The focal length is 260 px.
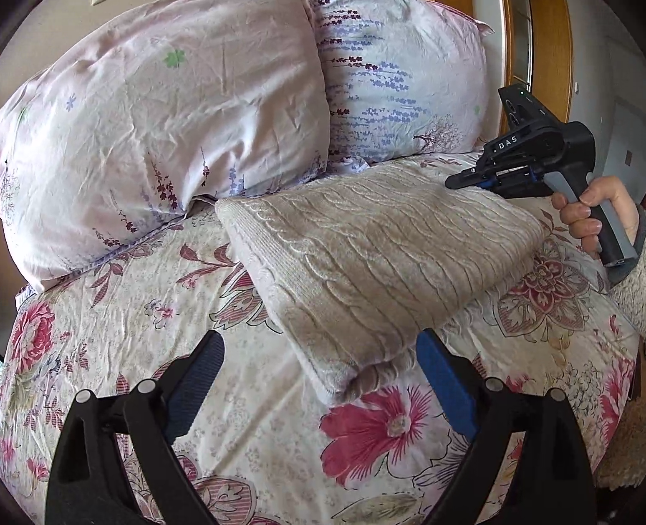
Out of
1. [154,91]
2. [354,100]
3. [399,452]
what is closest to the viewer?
[399,452]

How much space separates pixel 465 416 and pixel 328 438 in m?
0.083

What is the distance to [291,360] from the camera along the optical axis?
0.149 meters

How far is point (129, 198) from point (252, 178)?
0.152m

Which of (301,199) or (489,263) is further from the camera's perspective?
(301,199)

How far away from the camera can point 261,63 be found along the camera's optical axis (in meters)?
0.222

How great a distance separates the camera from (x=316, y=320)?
12.7 centimetres

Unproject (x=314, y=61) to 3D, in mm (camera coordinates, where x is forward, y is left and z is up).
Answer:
(258, 11, 261)

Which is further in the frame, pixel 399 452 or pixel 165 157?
pixel 165 157

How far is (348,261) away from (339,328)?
1.73 inches

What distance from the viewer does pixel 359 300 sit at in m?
0.133

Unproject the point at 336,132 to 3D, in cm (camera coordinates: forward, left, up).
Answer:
(35.8, -2.1, 20.0)

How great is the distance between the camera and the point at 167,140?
0.692ft

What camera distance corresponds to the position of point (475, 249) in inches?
6.43

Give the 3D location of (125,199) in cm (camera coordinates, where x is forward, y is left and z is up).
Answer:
(21.6, 21.9, 7.1)

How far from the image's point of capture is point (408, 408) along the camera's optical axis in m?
0.125

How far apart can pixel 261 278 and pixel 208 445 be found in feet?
0.361

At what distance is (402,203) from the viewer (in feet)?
0.664

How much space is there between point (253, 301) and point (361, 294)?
9.4 cm

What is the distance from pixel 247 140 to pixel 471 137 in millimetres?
449

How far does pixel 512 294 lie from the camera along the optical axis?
0.599 ft

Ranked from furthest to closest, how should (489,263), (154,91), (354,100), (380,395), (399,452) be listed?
(354,100) → (154,91) → (489,263) → (380,395) → (399,452)

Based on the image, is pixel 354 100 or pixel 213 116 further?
pixel 354 100
